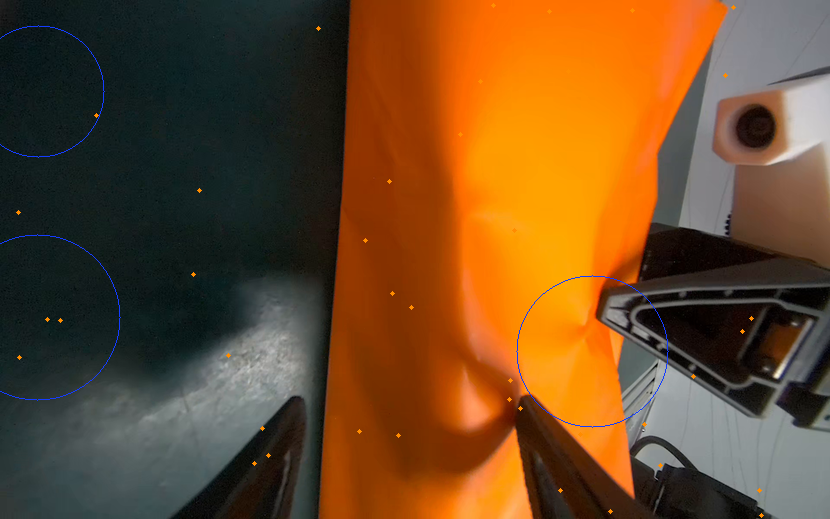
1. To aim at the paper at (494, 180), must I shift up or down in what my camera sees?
Up.
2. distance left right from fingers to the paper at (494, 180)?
23 millimetres right.
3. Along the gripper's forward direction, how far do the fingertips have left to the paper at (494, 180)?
14 millimetres.
